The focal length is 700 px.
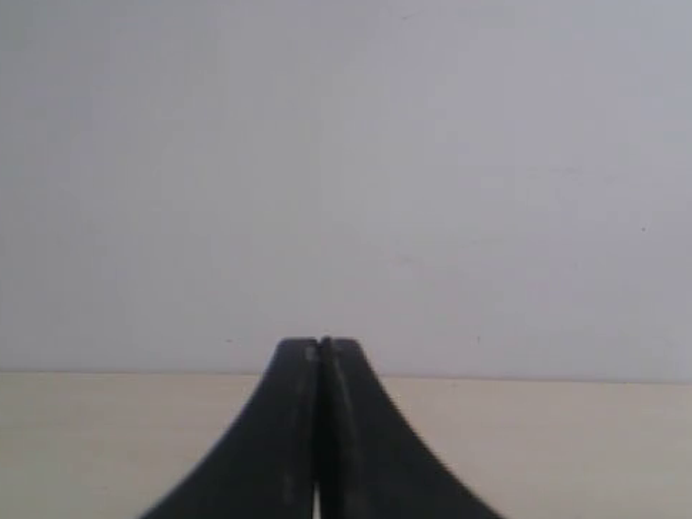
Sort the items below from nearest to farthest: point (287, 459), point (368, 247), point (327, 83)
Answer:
1. point (287, 459)
2. point (327, 83)
3. point (368, 247)

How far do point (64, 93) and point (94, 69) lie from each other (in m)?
0.035

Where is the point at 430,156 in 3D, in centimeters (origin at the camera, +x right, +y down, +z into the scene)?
(7.8, -9.6, 64.8)

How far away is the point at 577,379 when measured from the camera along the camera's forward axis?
741mm

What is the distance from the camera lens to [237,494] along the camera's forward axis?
0.074m

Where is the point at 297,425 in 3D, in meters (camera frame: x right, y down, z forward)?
(-0.006, 0.020, 0.089)

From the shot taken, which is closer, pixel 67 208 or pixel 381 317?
pixel 67 208

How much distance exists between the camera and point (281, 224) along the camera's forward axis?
2.172ft

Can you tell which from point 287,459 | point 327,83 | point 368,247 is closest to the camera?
point 287,459

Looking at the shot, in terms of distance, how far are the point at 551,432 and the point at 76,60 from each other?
53.0cm

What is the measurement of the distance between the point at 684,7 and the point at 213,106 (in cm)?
42.1

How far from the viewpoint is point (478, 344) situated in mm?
720

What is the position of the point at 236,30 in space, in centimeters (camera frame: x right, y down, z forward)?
(-9.6, -19.9, 59.6)

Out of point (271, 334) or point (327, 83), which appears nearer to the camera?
point (327, 83)

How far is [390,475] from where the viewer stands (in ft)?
0.258

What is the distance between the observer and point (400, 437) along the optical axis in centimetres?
8.8

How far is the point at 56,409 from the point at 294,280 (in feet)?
0.792

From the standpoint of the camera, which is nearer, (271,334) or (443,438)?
(443,438)

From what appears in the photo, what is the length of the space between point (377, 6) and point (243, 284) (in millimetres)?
288

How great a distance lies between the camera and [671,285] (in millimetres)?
710

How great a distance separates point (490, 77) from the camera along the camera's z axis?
0.625m

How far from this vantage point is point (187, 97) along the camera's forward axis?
61.4cm

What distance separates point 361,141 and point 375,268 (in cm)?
12.6
